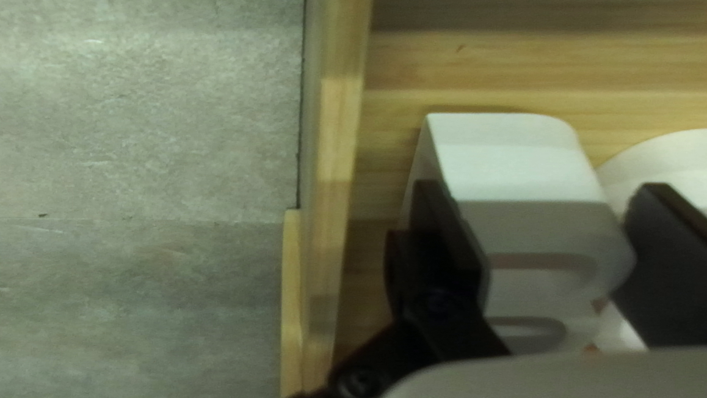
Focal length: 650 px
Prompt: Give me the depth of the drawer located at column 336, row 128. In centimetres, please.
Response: 10

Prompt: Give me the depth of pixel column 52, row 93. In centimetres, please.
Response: 19

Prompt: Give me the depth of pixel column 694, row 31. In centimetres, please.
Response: 17

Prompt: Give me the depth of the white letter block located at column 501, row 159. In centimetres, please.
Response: 17

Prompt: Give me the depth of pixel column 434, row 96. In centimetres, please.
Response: 18

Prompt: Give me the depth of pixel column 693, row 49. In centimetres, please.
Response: 18

